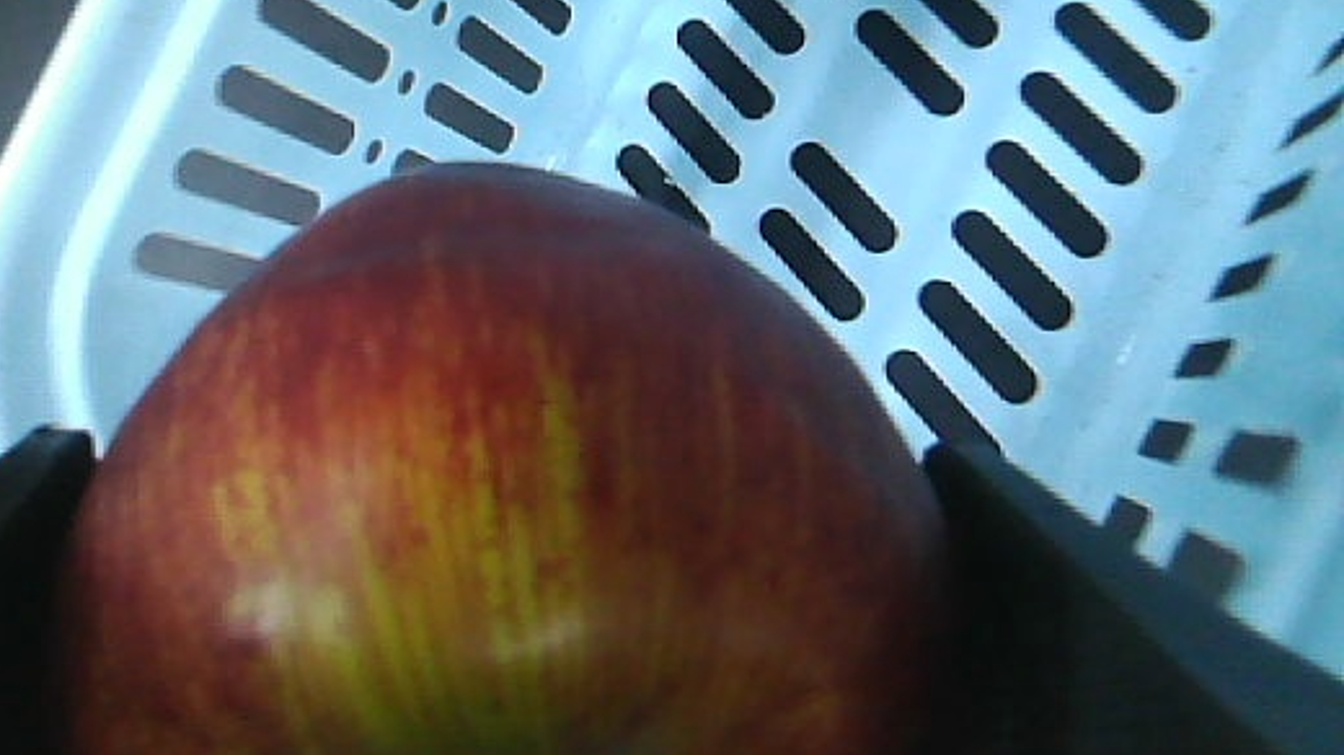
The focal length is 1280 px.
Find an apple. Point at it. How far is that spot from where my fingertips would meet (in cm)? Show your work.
Where the fingertips would meet: pixel (522, 531), depth ≈ 12.0 cm
Apple: pixel (507, 541), depth ≈ 8.1 cm
Forward = object depth − fingertip depth = 8.1 − 12.0 = -3.9 cm
Right of the fingertips ≈ -0.1 cm
Down from the fingertips ≈ -0.9 cm
Total distance = √(forward² + right² + down²) = √((-3.9)² + (-0.1)² + (-0.9)²) = 4.0 cm
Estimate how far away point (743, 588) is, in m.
0.08
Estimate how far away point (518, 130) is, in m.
0.31
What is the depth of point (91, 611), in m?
0.09
